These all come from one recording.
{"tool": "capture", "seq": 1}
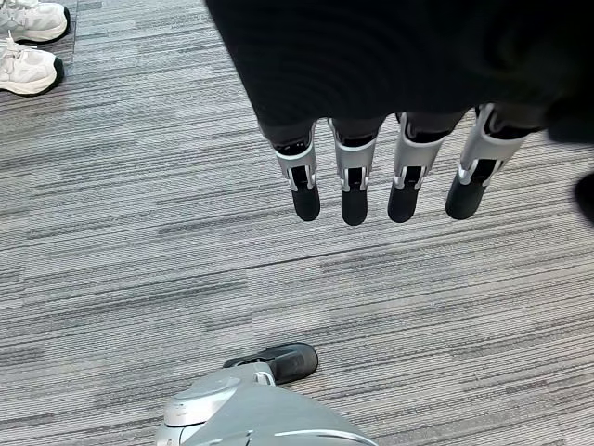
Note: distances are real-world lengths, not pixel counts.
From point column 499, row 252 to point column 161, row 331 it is 28 in.
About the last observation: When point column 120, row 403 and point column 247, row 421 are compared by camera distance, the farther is point column 120, row 403.
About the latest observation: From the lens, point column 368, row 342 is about 22 in away.
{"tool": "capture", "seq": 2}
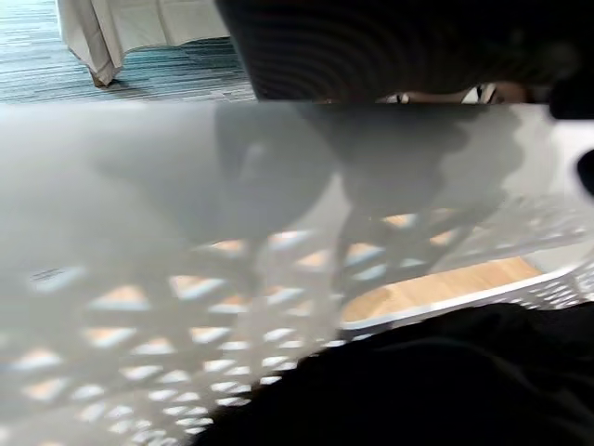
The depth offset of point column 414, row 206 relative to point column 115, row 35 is -37 in.
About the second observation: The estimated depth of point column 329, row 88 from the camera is 3 in.
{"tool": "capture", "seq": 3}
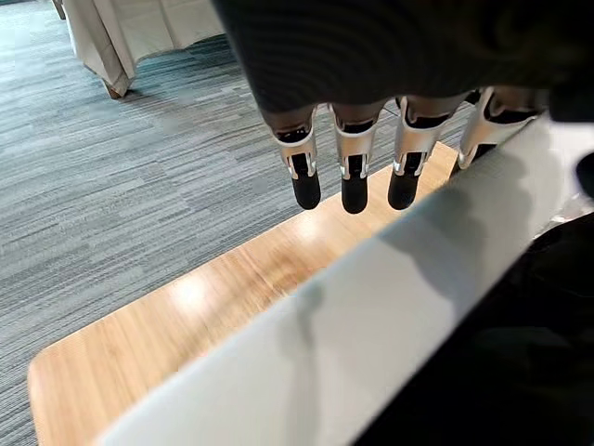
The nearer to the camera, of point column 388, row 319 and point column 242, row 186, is point column 388, row 319.
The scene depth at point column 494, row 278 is 3 in.
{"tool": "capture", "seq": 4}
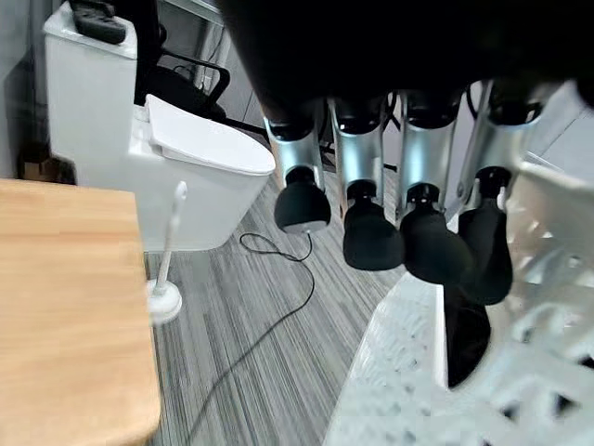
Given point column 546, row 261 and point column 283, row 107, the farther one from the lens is point column 546, row 261.
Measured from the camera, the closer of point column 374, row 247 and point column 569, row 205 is point column 374, row 247.
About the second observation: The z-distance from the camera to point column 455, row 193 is 3 in.
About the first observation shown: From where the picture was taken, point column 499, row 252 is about 24 in away.
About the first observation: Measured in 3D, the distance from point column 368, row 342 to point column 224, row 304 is 12 in.
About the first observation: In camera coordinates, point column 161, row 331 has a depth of 23 in.
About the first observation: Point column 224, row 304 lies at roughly 23 in from the camera.
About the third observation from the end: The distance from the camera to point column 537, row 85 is 2 in.
